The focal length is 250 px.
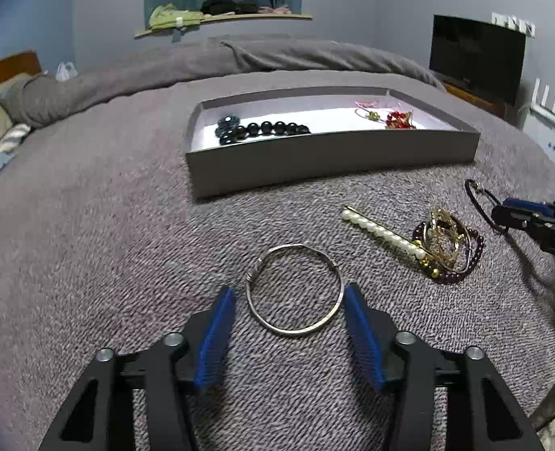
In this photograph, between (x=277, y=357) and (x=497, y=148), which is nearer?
(x=277, y=357)

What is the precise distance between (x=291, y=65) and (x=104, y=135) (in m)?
0.592

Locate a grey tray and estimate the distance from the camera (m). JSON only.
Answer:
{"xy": [331, 157], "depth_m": 0.172}

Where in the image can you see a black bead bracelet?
(262,130)

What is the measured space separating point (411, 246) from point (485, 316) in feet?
0.233

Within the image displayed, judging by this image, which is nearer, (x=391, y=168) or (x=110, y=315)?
(x=110, y=315)

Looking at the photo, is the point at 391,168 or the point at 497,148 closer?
the point at 391,168

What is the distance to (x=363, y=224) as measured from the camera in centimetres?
14.0

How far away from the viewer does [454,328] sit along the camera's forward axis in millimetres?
106

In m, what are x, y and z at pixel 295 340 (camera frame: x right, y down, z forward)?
(0.008, 0.054, 0.108)

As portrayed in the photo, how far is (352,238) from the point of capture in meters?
0.139

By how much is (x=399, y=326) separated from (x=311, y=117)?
0.899ft

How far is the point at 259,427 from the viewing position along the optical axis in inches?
3.20

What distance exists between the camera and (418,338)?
6.9 cm

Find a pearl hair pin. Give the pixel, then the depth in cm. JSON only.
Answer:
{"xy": [384, 234], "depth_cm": 13.5}

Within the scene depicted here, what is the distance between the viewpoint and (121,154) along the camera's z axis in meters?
0.272

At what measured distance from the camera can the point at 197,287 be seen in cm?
11.7

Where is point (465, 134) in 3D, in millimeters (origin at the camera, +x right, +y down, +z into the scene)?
(189, -94, 187)

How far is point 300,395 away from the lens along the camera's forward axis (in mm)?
92

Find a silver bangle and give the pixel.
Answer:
(294, 288)

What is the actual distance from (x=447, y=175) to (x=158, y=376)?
0.252m
